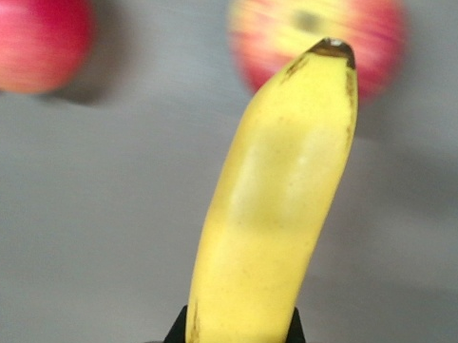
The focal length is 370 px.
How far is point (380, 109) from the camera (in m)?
0.201
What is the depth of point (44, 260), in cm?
27.7
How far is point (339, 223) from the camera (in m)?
0.219
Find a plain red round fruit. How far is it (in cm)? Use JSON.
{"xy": [24, 20], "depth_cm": 17.6}
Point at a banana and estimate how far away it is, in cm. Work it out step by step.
Pixel: (288, 156)
Edge pixels: (207, 214), (315, 246)
Apparent span = √((315 − 207)² + (246 − 214)²) = 113 px
Real span ≈ 3.7 cm
Depth = focal length × real span / apparent span = 370 × 3.7 / 113 = 12.1 cm
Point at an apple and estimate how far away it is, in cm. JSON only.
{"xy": [283, 9], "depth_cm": 14.3}
